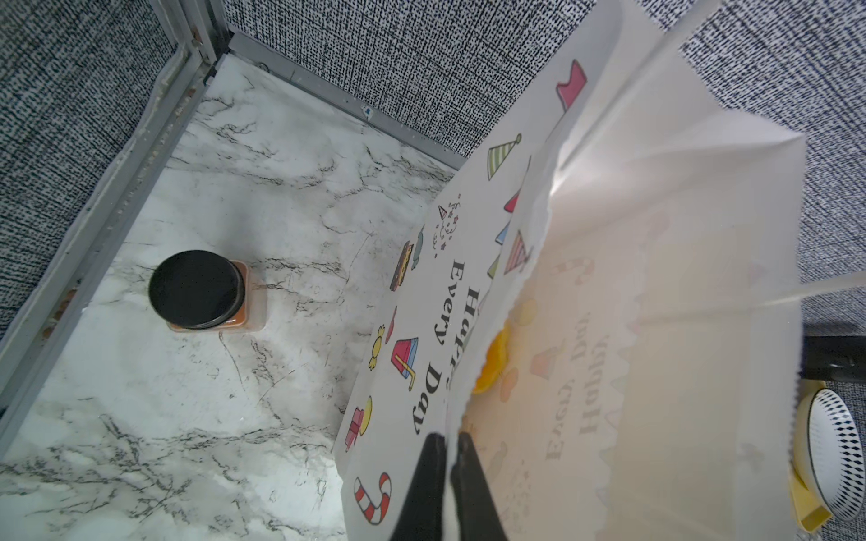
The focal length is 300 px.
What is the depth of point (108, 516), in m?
0.21
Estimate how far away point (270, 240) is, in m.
0.28
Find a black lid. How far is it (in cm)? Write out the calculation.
Position in the image: (196, 282)
Edge pixels: (196, 250), (196, 328)
Apparent size = 328 - 250 = 78 px
Real size: about 4.2 cm
Distance = focal length * real size / apparent size = 300 * 4.2 / 78 = 16.2 cm
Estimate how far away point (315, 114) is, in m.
0.32
